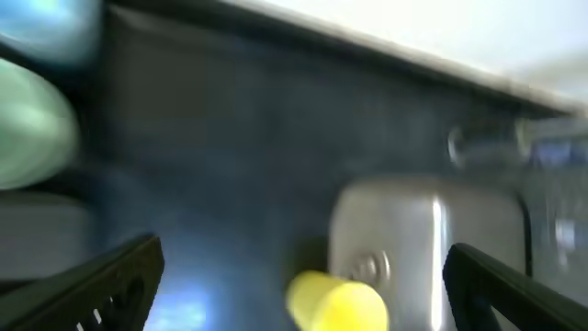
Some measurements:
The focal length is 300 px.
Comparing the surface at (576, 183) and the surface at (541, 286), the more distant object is the surface at (576, 183).
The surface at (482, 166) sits 52.2cm from the camera.
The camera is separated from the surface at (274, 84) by 33.6cm.
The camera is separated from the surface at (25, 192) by 23.2cm.
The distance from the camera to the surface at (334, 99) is 37.6cm.
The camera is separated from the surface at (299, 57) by 34.5cm.
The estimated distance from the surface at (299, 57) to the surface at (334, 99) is 6.9cm.
